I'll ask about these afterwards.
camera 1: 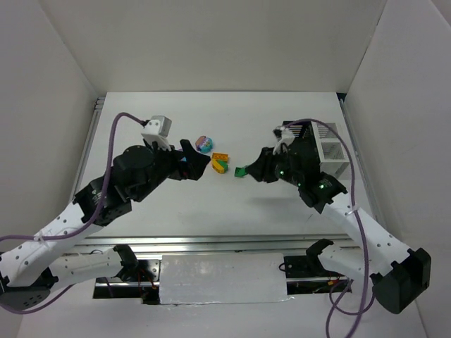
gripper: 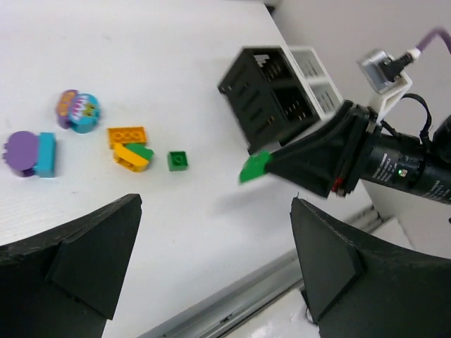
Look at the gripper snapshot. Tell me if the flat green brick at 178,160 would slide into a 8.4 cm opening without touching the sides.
Yes.
